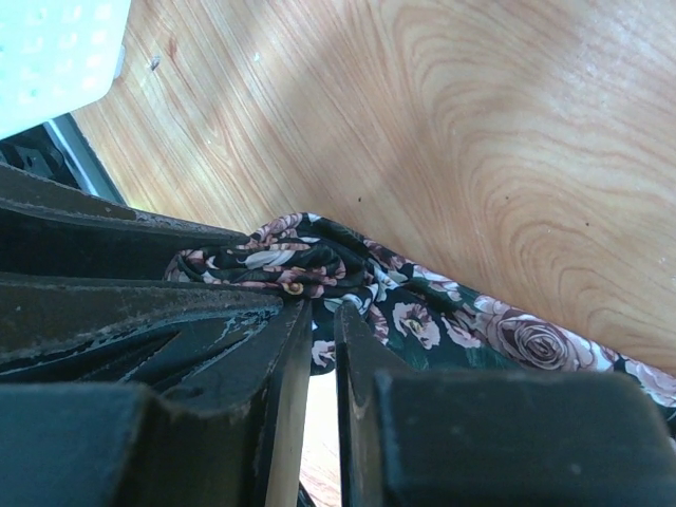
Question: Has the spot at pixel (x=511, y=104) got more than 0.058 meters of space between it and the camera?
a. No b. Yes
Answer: b

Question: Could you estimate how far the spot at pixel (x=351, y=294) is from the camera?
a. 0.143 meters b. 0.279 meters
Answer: a

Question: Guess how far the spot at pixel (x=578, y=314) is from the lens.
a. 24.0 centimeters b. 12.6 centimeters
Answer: b

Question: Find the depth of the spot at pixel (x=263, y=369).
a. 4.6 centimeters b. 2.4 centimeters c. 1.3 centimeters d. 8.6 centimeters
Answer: d

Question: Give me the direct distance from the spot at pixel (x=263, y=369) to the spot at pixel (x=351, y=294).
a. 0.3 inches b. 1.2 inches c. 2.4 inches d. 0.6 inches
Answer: c

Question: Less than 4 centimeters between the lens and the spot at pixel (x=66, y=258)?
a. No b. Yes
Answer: a

